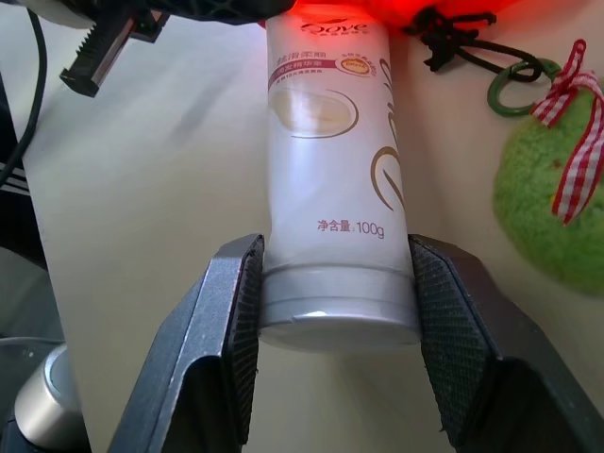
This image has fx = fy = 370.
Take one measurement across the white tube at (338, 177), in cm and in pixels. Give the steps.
Actual span ≈ 4.0 cm
Opposite edges: (269, 184), (400, 172)
Span in the image = √((400 - 269)² + (184 - 172)²) = 132 px
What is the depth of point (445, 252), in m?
0.082
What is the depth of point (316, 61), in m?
0.128
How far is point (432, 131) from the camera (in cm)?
13.7
